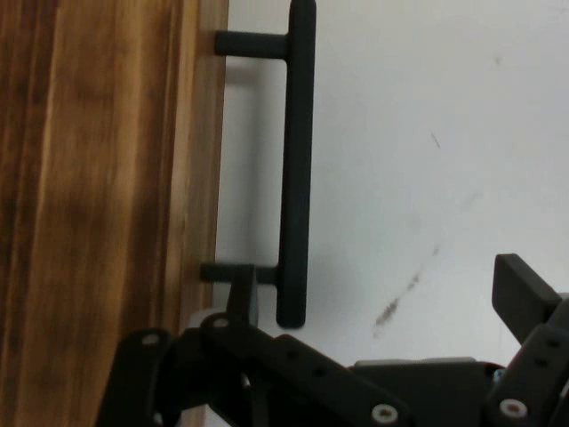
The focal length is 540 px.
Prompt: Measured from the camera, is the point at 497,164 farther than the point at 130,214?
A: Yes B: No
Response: A

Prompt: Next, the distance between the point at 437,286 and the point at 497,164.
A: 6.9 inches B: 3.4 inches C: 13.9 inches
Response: B

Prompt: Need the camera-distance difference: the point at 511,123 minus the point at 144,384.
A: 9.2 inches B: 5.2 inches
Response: A

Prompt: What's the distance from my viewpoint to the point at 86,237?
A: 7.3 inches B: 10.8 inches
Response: A

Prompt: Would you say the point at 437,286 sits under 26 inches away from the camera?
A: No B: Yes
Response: B

